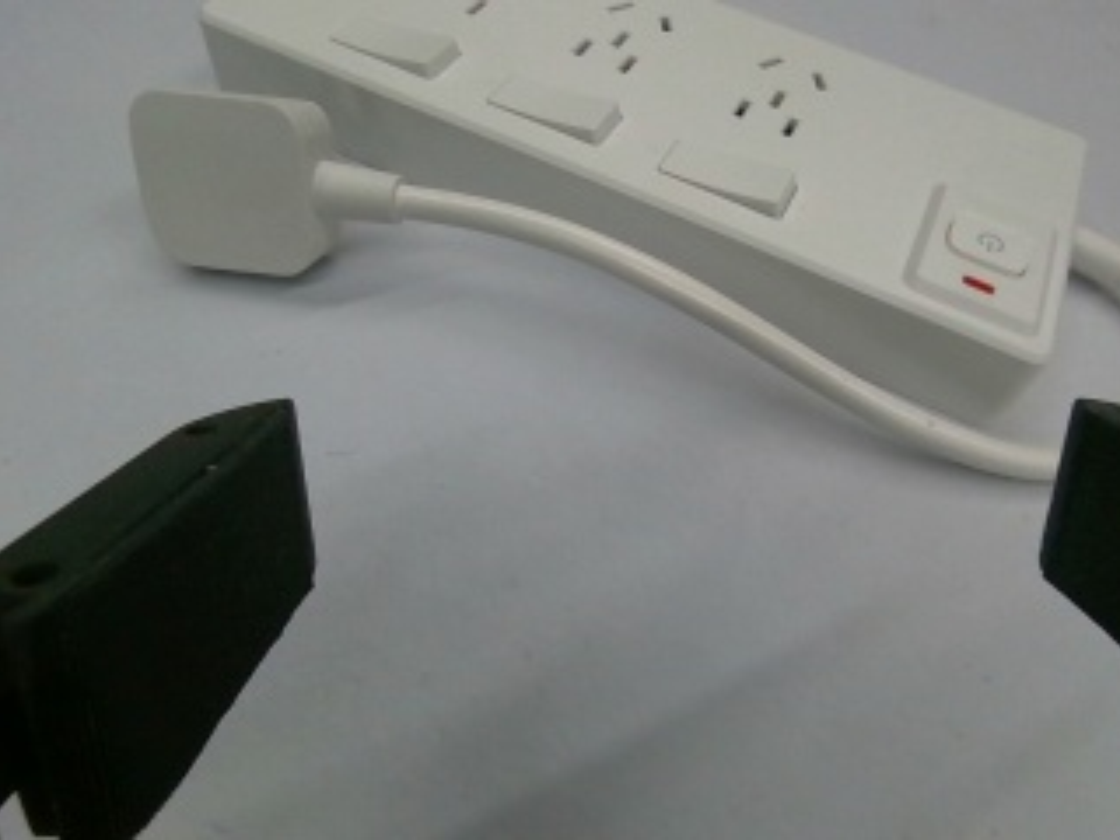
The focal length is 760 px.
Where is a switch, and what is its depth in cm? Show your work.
Position in the image: (757, 183)
Endpoints: (665, 155), (791, 197)
Size in pixels = sqrt((791 - 665)^2 + (197 - 155)^2) = 133 px
Actual size: about 3.0 cm
Distance = focal length * actual size / size in pixels = 760 * 3.0 / 133 = 17.1 cm
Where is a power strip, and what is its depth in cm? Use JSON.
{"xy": [852, 194], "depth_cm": 17.4}
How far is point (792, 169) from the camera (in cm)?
17.7
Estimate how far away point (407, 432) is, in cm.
15.5
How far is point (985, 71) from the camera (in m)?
0.258
